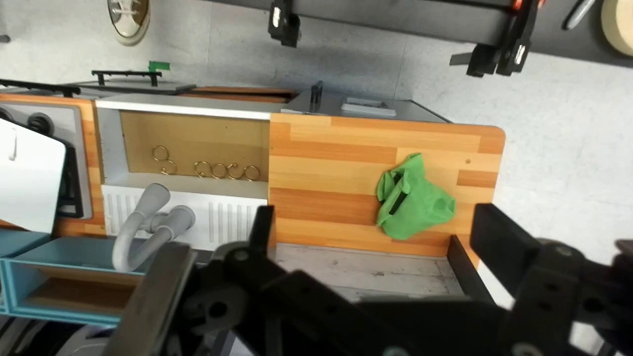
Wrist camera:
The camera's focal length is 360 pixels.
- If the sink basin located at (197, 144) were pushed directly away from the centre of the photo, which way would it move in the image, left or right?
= left
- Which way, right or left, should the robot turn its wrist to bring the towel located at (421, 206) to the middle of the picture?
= right
